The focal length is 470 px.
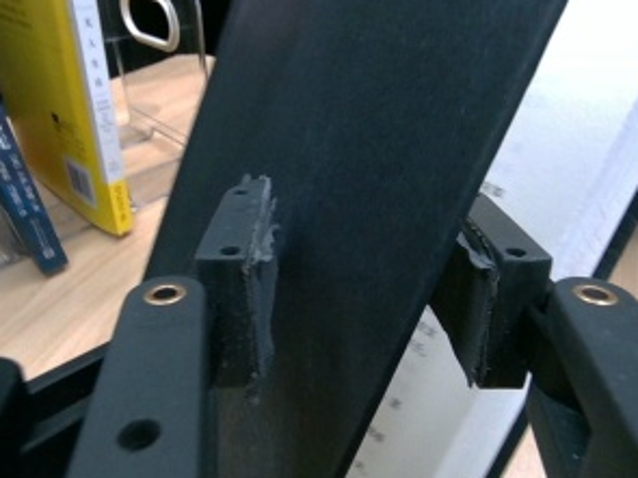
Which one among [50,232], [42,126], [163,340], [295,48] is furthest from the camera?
[42,126]

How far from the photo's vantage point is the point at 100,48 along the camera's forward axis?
0.836 feet

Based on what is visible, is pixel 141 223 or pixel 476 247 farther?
pixel 141 223

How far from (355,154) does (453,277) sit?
0.100 ft

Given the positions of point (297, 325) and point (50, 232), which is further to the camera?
point (50, 232)

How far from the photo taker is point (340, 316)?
9.2 centimetres

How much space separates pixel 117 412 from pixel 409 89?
0.068m

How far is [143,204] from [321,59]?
0.930 ft

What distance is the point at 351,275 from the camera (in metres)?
0.091

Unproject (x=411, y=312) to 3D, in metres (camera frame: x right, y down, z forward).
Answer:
(0.016, 0.013, 0.080)

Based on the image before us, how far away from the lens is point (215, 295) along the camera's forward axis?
78 mm

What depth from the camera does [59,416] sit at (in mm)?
65

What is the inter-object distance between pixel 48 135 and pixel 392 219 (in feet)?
1.029

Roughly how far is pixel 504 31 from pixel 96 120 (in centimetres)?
25.6

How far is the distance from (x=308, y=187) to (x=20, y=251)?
275 mm

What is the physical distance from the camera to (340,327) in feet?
0.300

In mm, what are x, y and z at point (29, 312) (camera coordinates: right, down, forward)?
(-165, 42, 266)

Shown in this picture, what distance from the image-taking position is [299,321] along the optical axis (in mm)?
101

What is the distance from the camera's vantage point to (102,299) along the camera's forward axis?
10.88 inches

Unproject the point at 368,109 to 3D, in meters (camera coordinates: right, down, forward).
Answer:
(0.010, -0.025, 0.092)

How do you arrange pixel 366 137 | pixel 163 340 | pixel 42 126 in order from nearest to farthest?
1. pixel 163 340
2. pixel 366 137
3. pixel 42 126

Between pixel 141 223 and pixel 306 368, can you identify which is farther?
pixel 141 223

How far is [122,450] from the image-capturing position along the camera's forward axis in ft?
0.154
